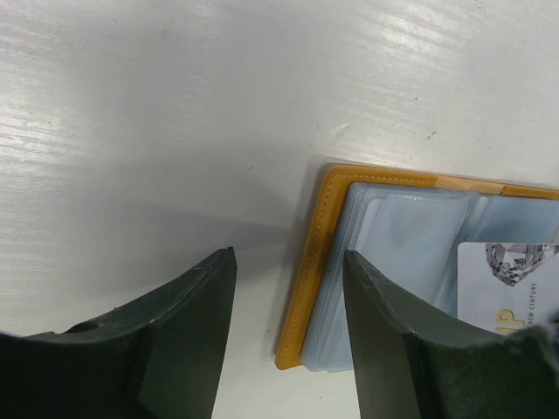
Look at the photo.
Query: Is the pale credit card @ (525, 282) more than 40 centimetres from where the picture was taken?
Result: Nope
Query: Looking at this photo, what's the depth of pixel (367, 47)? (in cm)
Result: It's 13.3 centimetres away.
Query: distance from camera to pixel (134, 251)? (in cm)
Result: I'd say 14.0 centimetres.
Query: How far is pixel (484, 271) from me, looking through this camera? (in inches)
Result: I'd say 6.8 inches.
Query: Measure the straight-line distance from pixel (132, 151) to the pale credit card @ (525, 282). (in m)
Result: Somewhere around 0.172 metres.
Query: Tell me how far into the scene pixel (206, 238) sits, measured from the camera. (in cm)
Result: Its depth is about 14.6 centimetres.
